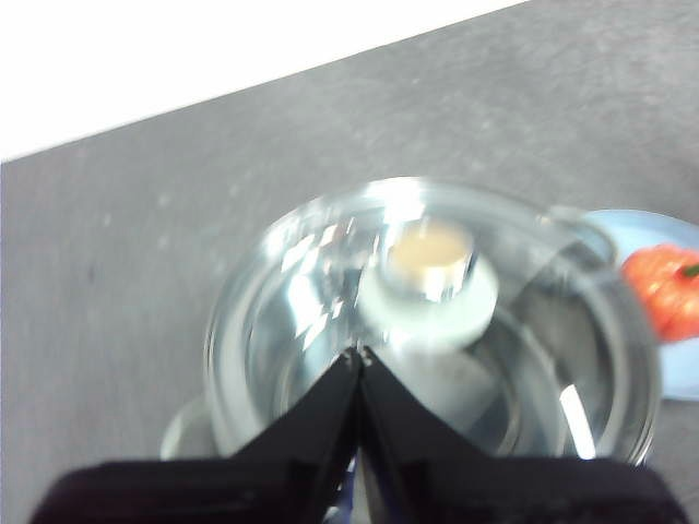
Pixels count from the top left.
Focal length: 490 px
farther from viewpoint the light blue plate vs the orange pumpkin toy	The light blue plate.
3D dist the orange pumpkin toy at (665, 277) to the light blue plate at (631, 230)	10.5 centimeters.
